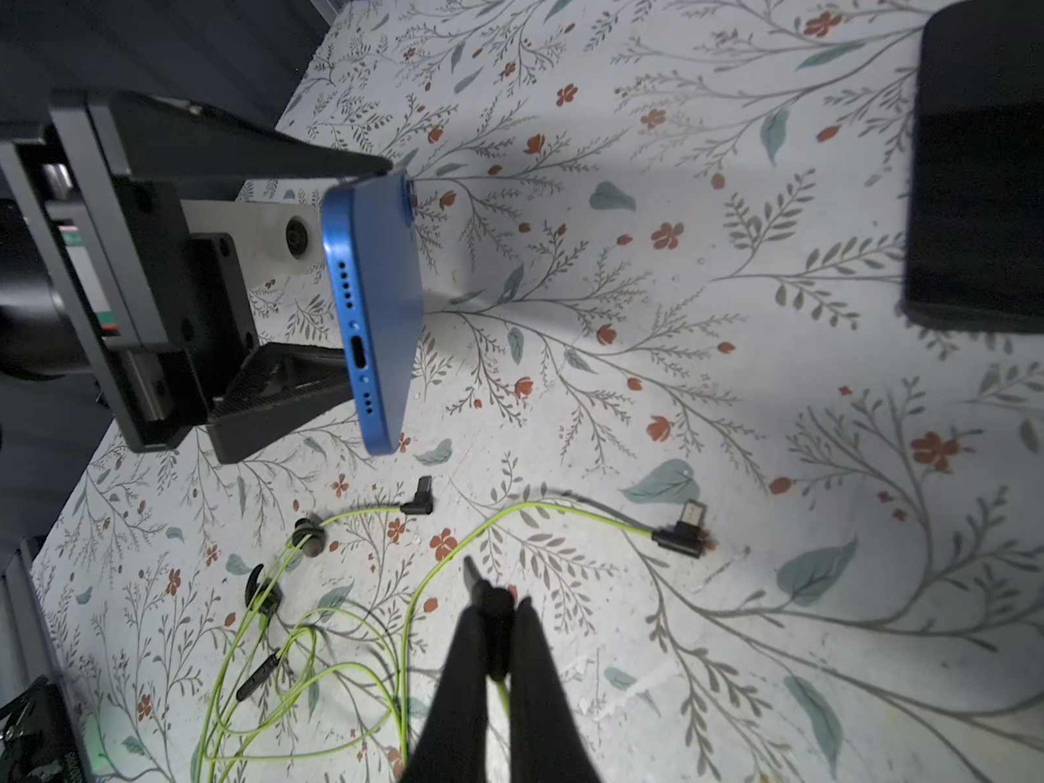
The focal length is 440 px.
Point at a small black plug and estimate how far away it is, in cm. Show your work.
Location: (682, 539)
Endpoints: (674, 551), (690, 501)
Span in the image = sqrt((690 - 674)^2 + (551 - 501)^2) = 52 px
Real span ≈ 2.1 cm
Depth = focal length * real span / span in the image = 440 * 2.1 / 52 = 17.8 cm
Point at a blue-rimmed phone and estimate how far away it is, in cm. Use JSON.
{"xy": [369, 273], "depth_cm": 10.8}
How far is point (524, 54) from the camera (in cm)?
34.3
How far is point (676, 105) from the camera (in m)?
0.26
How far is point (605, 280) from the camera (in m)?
0.25
